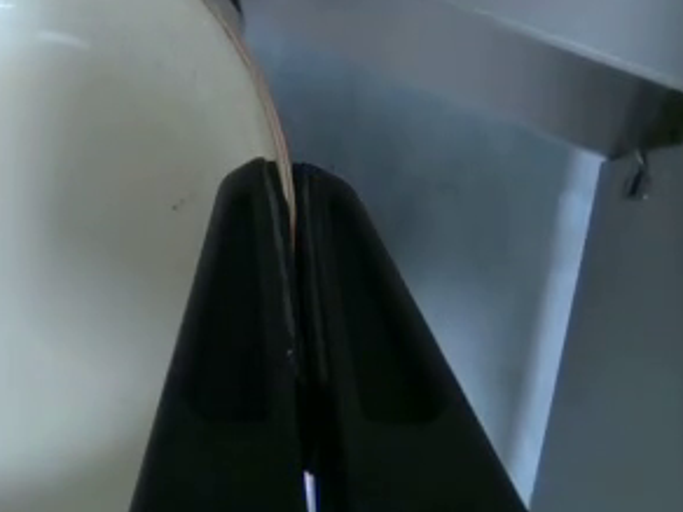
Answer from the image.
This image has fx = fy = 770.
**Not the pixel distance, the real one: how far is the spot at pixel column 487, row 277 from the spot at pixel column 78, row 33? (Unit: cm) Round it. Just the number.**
74

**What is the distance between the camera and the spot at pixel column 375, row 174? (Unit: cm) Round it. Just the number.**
87

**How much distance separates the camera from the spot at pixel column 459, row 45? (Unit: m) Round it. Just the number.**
0.75

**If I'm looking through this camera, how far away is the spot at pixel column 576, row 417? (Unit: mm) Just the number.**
643

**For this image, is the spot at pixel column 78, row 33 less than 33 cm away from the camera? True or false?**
True

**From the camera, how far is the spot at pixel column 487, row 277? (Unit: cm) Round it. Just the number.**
88

